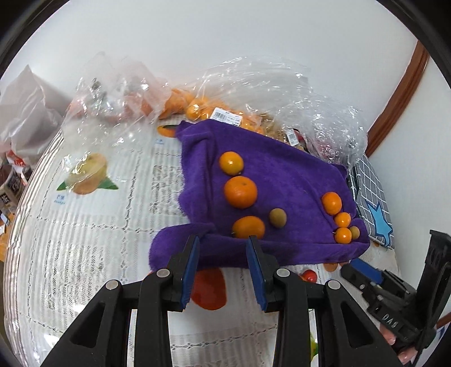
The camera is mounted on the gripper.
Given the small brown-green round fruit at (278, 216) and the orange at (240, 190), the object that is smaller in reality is the small brown-green round fruit.
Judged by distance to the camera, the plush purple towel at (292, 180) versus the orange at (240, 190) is farther.
